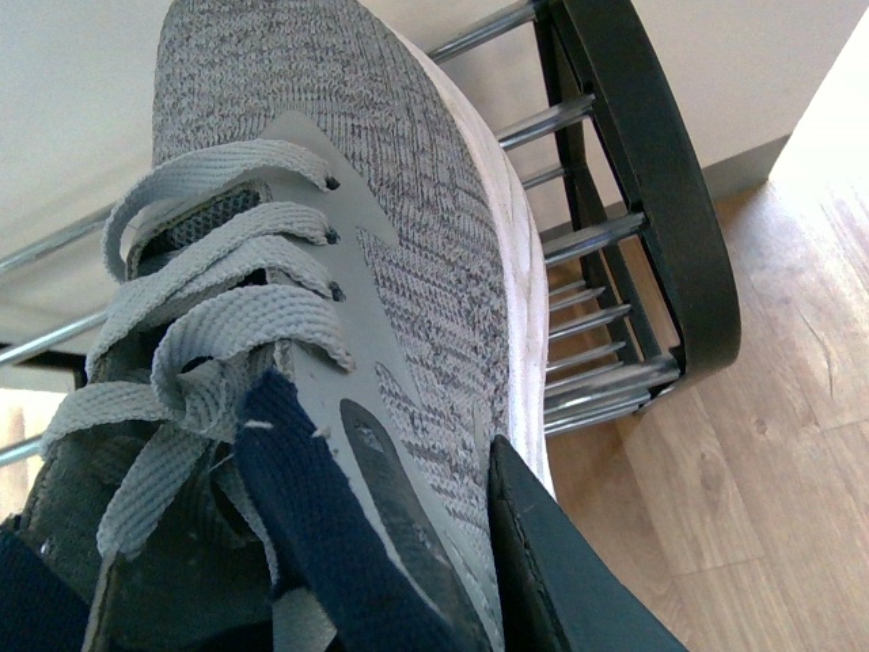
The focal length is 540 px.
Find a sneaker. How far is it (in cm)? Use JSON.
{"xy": [315, 353], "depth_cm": 6.6}
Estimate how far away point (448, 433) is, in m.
0.078
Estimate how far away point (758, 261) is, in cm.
63.2
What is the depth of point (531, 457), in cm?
10.6
